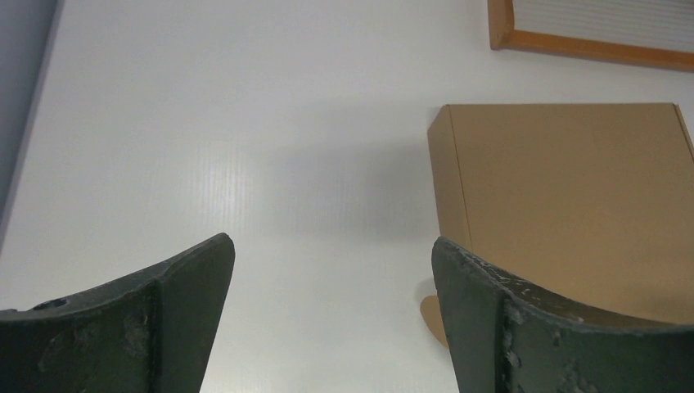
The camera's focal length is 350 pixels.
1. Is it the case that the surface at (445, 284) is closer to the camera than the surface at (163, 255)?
yes
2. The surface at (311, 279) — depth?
I'd estimate 35.3 cm.
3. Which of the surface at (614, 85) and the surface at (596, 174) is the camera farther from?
The more distant is the surface at (614, 85).
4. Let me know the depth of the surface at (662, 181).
I'd say 34.7 cm.
